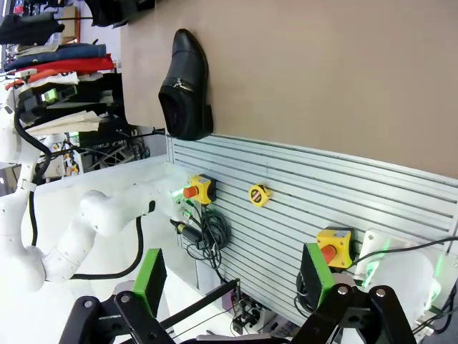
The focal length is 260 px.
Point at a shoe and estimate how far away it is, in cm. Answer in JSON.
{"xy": [186, 85], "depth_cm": 53.0}
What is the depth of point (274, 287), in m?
0.782
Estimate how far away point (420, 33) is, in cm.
23.8
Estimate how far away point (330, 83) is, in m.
0.365
